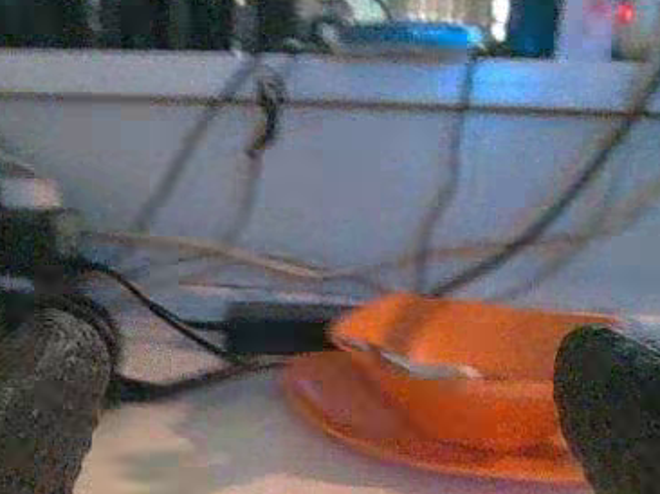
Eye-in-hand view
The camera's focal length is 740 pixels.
The z-distance from the camera to pixel (439,228) is 59.8cm.
Of the two, pixel (646,404) and pixel (603,224), the one nearest the camera is pixel (646,404).
The distance from pixel (316,116) to pixel (385,76) is 6.3cm.
In the real scene, pixel (439,228) and pixel (603,224) are separated by 12.6cm, point to point.
The estimated depth of pixel (540,267) from the camera is 60.2cm.
From the viewpoint of this photo, pixel (316,116) is 59.9cm away.
